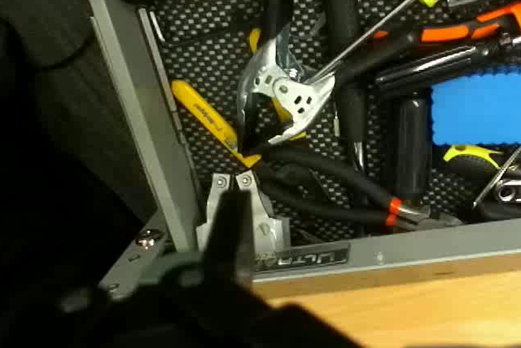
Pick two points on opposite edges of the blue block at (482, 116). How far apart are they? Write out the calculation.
True size ≈ 4.7 cm
Edge pixels: (482, 72), (482, 145)
Apparent size = 145 − 72 = 73 px
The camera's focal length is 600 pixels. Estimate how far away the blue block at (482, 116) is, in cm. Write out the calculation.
Depth = focal length × true size ÷ apparent size = 600 × 4.7 ÷ 73 = 38.6 cm
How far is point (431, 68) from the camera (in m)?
0.367
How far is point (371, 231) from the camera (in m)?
0.445
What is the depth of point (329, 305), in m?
0.398
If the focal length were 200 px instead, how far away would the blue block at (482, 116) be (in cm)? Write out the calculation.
Depth = focal length × true size ÷ apparent size = 200 × 4.7 ÷ 73 = 12.9 cm
